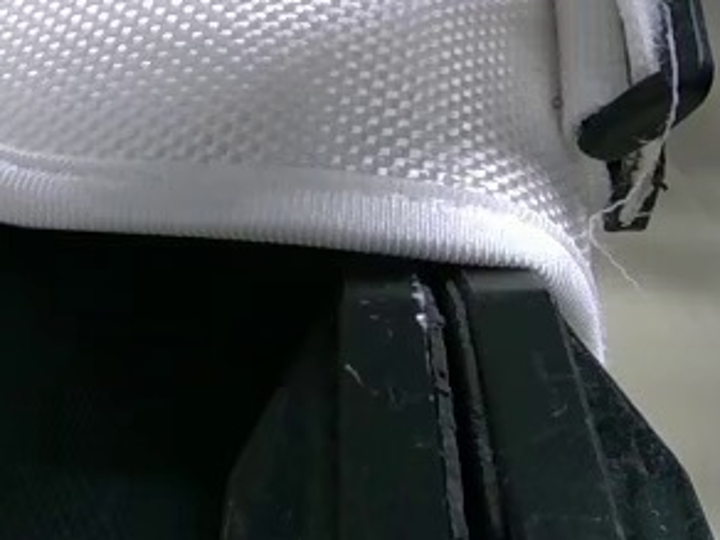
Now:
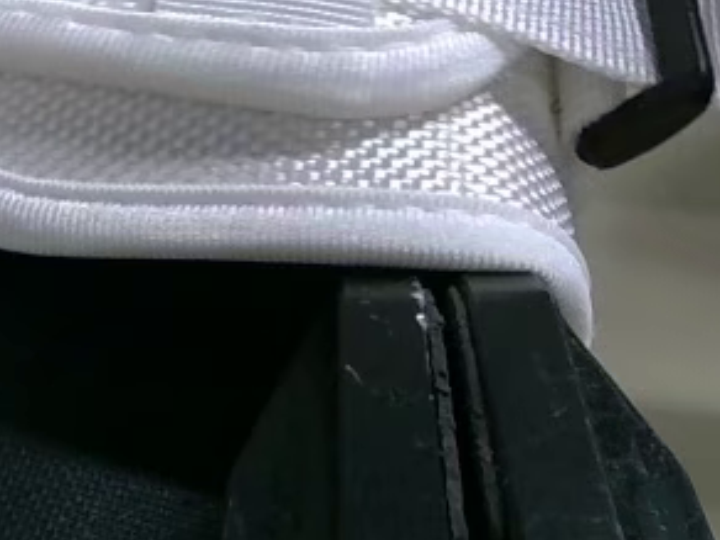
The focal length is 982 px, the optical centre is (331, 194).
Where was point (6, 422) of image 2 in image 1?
[18, 417]
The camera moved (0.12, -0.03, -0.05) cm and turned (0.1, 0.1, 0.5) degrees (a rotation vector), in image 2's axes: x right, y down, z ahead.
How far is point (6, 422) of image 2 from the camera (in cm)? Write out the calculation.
In image 1: (18, 417)
Lens distortion: small
With the camera's turn undone = (18, 417) rotated by (-0.1, -0.1, -0.5) degrees = (18, 422)
Parallax in x = 18 − 6 = 12 px
Pixels from centre = 18 − 331 = -313 px
Depth = (focal length × move right − pixels from centre × move ahead) ÷ parallax = (982 × 0.12 − (-313) × (-0.05)) ÷ 12 = (117.84 − 15.65) ÷ 12 = 102.19 ÷ 12 = 8.5 cm
